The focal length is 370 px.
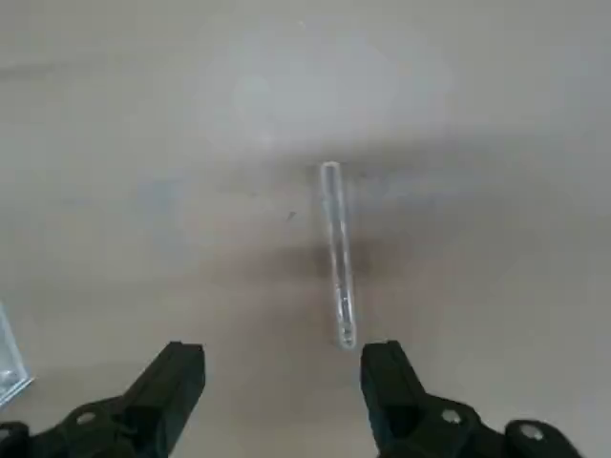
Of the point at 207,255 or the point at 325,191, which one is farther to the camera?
the point at 207,255

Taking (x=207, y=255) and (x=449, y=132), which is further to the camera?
(x=207, y=255)

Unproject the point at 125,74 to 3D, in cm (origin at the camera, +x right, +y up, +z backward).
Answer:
(-15.5, 13.4, -31.1)

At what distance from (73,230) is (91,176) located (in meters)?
0.057

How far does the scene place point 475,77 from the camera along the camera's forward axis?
0.964ft

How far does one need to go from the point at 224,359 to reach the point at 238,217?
152 mm

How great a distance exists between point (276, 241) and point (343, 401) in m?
0.185

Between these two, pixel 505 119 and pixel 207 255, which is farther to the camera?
pixel 207 255

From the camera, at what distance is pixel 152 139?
324mm

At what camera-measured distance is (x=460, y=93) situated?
298 mm

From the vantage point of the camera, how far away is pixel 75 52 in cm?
30.8

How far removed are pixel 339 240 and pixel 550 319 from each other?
0.699ft

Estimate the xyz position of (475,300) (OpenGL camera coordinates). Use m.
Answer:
(0.157, -0.063, -0.344)

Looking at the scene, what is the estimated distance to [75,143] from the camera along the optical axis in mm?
329

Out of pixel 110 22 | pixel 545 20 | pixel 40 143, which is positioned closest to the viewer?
pixel 545 20

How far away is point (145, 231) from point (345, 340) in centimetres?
21.9

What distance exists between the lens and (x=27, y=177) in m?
0.341

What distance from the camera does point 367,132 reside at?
0.311 m

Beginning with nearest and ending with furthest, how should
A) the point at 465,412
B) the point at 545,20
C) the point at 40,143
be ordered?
the point at 465,412
the point at 545,20
the point at 40,143

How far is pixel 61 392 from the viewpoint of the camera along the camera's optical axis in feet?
1.328

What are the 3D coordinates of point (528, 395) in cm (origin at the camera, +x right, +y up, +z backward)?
(22.1, -16.4, -36.8)

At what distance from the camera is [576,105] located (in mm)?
294

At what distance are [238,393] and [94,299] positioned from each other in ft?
0.580
